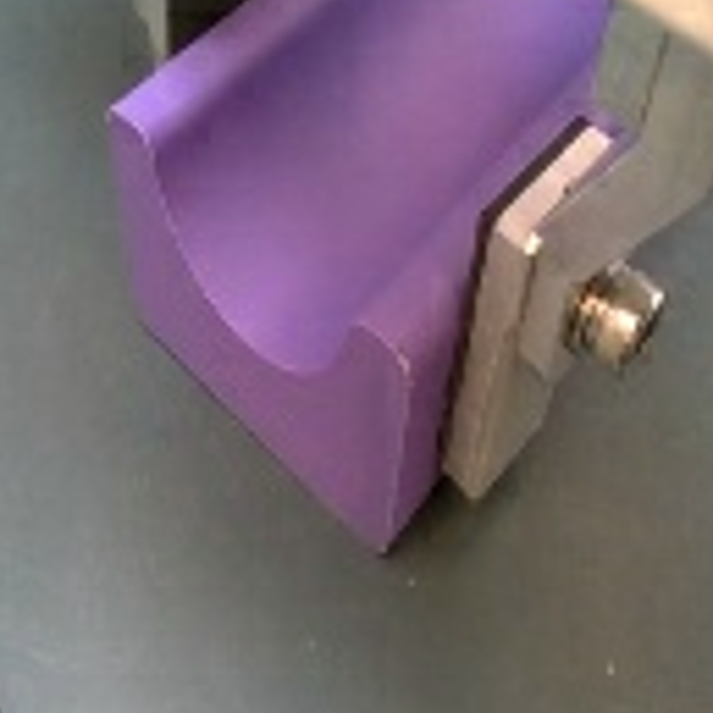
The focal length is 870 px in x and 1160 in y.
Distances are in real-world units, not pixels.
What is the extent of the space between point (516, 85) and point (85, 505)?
0.352 feet

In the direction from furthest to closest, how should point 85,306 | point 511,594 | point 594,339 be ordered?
point 85,306
point 511,594
point 594,339

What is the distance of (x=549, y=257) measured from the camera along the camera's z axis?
4.44 inches

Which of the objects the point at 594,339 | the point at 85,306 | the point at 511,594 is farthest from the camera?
the point at 85,306

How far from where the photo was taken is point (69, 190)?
0.174 m

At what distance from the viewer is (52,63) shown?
19.5cm

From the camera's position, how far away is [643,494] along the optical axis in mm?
146

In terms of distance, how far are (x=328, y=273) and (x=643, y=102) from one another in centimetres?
6.4

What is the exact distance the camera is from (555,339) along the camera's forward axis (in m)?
0.115

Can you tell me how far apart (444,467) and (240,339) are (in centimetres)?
3.7

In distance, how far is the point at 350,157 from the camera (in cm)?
16.7

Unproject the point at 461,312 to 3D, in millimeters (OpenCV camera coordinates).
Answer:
(15, -4, 126)

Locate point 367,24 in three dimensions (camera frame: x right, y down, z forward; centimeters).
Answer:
(0.2, -4.7, 17.1)

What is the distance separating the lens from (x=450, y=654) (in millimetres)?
128

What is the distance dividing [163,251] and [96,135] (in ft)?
0.153

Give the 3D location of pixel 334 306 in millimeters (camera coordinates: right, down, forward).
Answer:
(-4, -6, 149)

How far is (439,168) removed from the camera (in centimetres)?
16.9

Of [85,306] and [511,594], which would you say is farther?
[85,306]

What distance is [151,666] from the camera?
0.123m

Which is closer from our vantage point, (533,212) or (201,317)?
(533,212)

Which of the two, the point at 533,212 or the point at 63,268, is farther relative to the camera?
the point at 63,268

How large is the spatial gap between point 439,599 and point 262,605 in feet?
0.089

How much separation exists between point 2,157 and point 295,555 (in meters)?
0.095
